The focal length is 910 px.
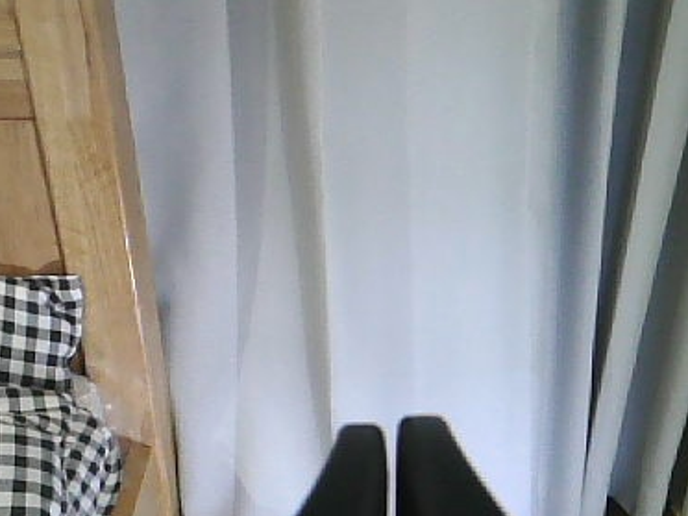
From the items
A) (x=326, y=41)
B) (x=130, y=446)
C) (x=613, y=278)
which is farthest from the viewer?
(x=613, y=278)

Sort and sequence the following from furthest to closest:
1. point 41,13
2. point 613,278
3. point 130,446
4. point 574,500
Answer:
point 574,500 > point 613,278 > point 130,446 > point 41,13

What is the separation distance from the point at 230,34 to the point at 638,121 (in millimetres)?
451

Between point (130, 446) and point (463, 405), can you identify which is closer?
point (130, 446)

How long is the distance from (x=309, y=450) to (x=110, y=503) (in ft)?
0.798

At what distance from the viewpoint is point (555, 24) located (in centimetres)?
84.5

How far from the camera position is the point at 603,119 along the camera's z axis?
963 millimetres

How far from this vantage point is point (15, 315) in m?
0.829

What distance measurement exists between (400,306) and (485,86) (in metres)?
0.244

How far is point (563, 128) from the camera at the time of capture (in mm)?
971

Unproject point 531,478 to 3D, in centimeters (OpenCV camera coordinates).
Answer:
(21.4, 25.1, 103.8)

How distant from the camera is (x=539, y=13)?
0.838 metres

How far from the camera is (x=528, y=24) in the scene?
2.764ft

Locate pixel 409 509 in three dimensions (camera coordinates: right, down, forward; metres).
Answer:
(0.007, 0.026, 0.094)

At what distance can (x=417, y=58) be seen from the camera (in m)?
0.867

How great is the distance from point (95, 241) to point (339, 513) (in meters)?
0.768

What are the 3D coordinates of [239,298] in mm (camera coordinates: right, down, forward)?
(-109, 43, 969)

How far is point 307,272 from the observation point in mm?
913

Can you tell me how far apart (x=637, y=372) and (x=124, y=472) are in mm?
668

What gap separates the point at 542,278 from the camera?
94.7 cm

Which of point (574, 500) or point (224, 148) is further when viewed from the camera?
point (574, 500)

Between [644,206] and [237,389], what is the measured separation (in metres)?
0.496
